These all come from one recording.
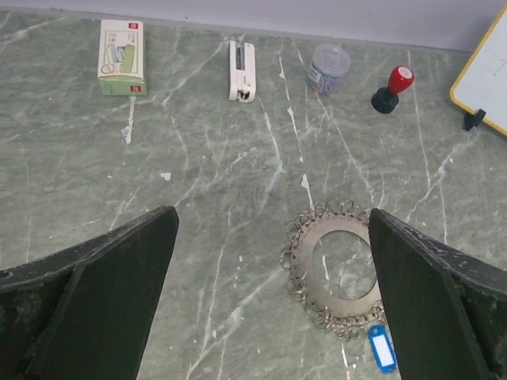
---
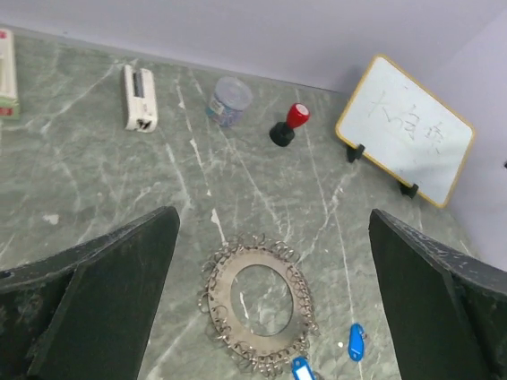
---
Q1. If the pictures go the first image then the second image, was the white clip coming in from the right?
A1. yes

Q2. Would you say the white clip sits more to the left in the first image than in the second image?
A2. no

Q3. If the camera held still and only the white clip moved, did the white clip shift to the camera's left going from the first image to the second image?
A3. yes

